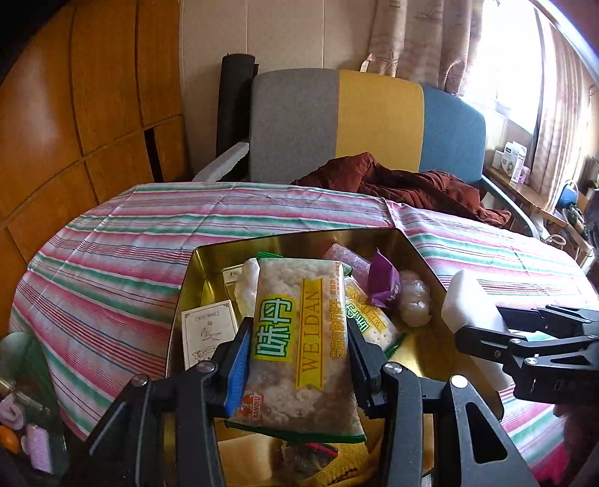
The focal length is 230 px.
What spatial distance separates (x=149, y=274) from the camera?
0.302m

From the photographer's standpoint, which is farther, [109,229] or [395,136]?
[395,136]

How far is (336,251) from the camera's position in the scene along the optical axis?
0.283 metres

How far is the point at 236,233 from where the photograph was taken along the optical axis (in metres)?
0.372

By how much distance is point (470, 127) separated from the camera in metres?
0.704

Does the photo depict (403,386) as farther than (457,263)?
No

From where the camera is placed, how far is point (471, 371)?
0.521 ft

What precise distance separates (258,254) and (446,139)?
100.1cm

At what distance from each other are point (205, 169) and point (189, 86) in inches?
32.16

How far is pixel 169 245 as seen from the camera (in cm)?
35.2

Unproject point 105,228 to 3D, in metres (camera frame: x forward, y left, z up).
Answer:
(0.404, 0.462, 0.081)

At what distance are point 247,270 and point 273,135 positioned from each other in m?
0.849

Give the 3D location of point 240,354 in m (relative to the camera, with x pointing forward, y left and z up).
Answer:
(0.086, 0.024, -0.037)

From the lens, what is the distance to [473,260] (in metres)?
0.332

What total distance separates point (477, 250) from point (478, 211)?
0.293 metres

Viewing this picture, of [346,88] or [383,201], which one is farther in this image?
[346,88]

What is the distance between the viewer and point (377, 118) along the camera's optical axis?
2.540ft

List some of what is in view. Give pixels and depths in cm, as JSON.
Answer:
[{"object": "gold tin", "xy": [299, 243], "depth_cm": 29.4}, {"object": "upright WEIDAN snack packet", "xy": [295, 348], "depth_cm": 9.6}]
